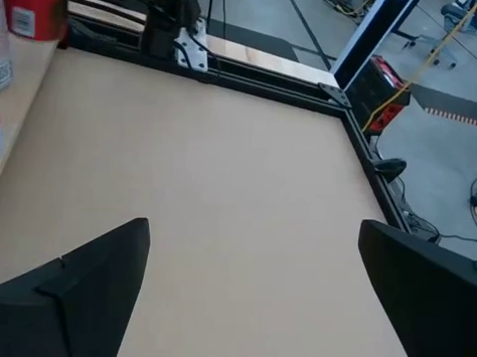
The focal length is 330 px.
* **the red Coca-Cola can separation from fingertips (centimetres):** 33
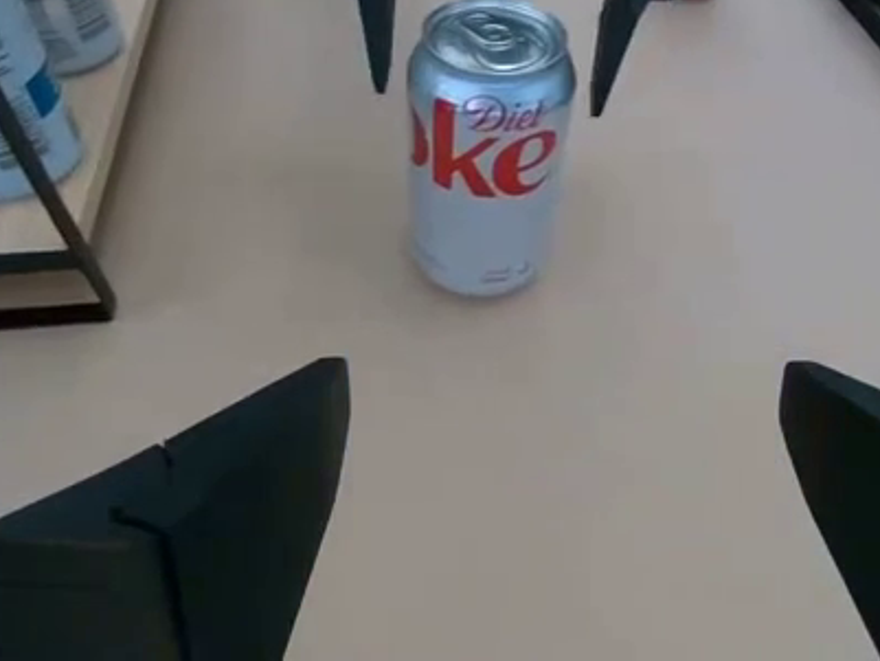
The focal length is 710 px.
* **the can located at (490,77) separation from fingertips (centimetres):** 16
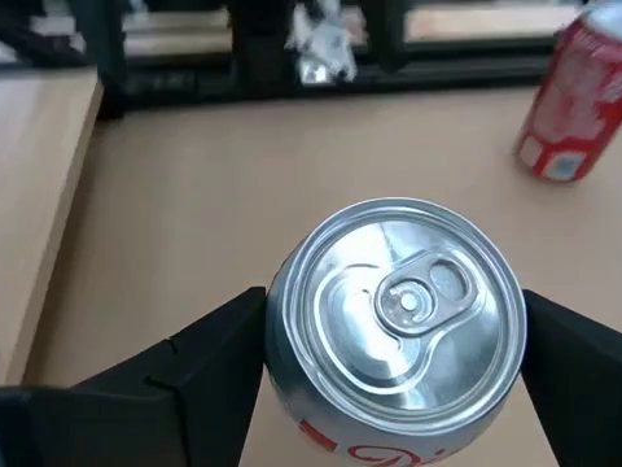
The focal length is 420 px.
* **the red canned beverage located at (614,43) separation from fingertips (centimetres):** 26
